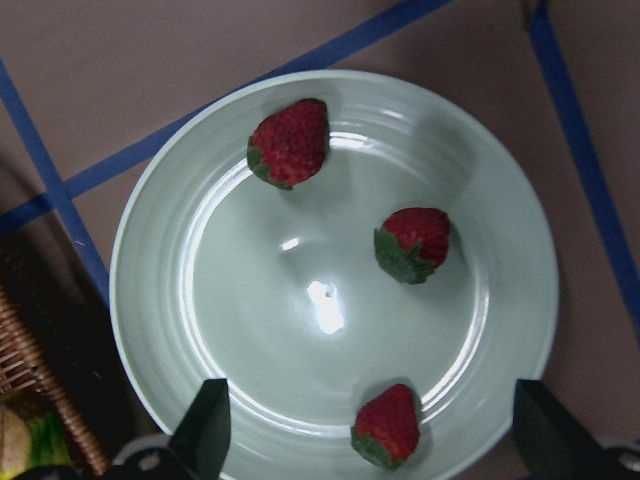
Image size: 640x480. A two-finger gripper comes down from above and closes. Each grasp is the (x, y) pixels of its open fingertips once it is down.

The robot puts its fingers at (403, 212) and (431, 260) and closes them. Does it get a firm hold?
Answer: No

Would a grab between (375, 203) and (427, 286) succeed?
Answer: Yes

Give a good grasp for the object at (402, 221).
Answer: [[355, 267], [471, 212]]

